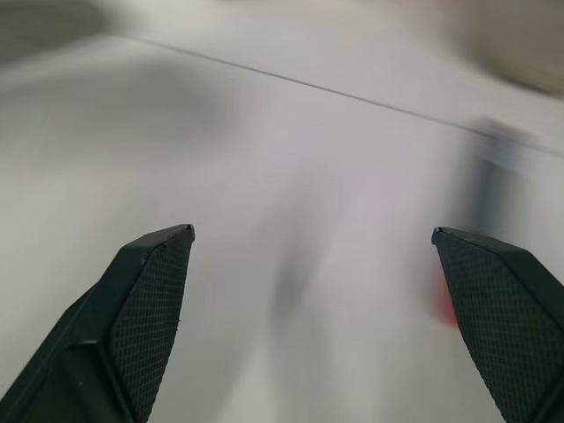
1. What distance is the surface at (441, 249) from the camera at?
about 9.8 cm
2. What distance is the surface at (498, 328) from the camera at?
about 7.1 cm
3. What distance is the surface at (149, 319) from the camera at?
about 6.7 cm
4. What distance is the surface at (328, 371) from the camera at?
about 12.7 cm
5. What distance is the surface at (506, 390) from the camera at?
about 6.8 cm
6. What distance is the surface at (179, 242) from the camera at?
about 8.7 cm
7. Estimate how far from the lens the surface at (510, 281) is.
about 6.8 cm
